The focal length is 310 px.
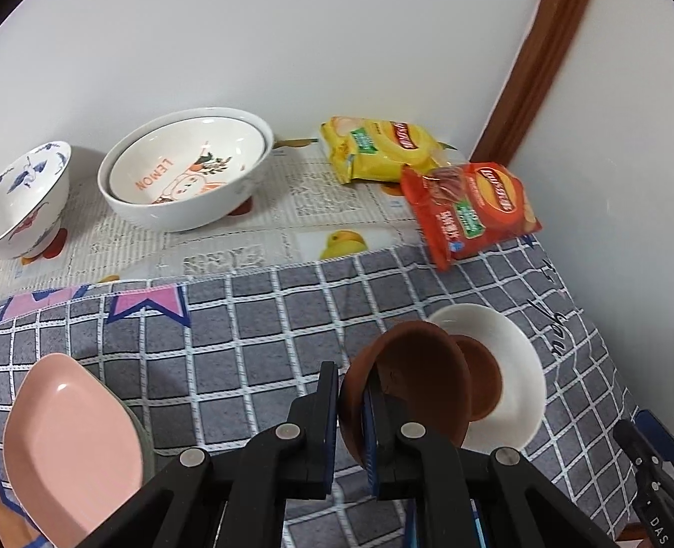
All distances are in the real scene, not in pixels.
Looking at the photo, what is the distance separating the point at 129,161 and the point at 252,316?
0.247 m

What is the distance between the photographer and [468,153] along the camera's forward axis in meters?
0.572

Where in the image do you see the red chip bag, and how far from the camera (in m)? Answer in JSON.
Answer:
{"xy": [472, 211], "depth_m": 0.313}

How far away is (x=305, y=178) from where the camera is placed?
1.226 feet

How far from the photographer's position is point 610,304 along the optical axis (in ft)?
1.221

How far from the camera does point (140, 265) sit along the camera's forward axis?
25.8 centimetres

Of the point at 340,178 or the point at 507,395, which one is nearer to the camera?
the point at 507,395

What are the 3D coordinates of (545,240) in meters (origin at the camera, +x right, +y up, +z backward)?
(0.397, 0.070, -0.491)

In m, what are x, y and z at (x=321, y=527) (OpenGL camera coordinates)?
(-0.012, -0.176, -0.162)

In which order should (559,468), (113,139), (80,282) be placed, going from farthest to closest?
1. (113,139)
2. (80,282)
3. (559,468)

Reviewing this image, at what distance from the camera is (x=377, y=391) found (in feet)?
0.317

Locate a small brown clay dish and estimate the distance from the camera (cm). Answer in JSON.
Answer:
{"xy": [412, 376], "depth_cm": 13.3}

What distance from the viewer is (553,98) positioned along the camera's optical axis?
384mm

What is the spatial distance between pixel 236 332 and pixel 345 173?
0.724 ft

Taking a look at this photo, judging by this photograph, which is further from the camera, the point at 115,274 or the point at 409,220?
the point at 409,220

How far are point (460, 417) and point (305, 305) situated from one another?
0.553ft

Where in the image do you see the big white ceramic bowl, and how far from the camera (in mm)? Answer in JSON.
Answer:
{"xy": [187, 173], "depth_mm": 332}

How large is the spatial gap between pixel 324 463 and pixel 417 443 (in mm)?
24

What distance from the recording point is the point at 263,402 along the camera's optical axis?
214 mm

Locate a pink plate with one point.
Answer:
(67,446)

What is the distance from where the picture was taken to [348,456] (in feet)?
0.652
